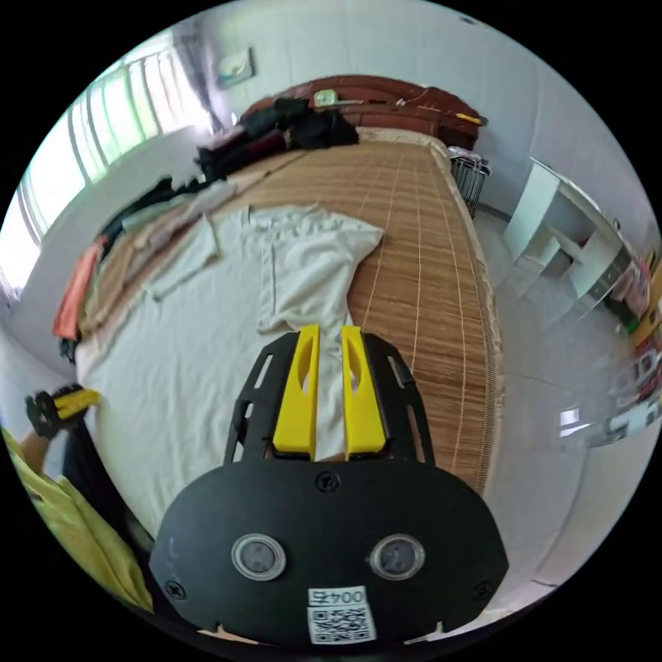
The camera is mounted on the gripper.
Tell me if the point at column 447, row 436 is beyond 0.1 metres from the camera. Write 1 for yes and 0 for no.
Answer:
1
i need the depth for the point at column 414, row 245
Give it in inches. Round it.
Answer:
It's 12 inches away.
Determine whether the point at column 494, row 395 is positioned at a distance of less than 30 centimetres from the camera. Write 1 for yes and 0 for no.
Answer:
1
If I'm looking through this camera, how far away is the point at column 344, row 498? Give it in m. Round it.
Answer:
Somewhere near 0.04 metres.
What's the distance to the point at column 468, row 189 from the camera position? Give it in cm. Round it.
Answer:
It's roughly 101 centimetres from the lens.
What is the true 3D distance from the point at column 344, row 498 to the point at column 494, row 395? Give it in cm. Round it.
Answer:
~23 centimetres
